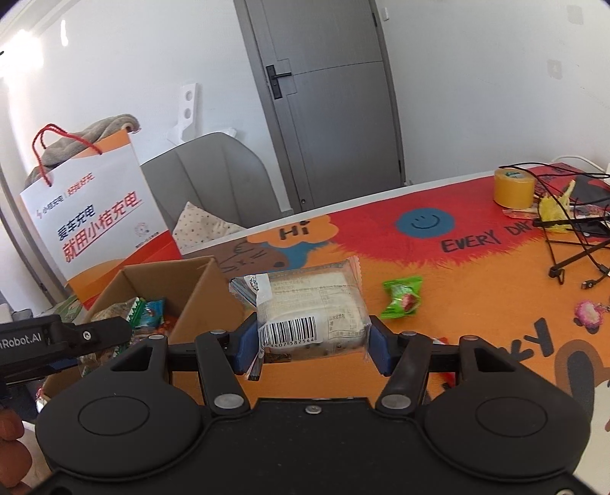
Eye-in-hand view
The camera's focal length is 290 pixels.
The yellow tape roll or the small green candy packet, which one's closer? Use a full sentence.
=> In this photo, of the small green candy packet and the yellow tape roll, the one closer to the camera is the small green candy packet.
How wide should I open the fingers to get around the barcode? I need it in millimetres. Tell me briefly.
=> The width of the barcode is 11 mm.
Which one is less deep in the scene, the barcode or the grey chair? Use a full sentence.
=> In the depth comparison of the barcode and the grey chair, the closer one is the barcode.
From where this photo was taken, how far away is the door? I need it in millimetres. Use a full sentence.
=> From where the picture was taken, the door is about 1643 mm away.
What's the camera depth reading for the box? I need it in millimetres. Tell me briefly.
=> The box appears at a camera distance of 243 mm.
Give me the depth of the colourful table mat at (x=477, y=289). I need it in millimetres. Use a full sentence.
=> The colourful table mat is at a depth of 286 mm.
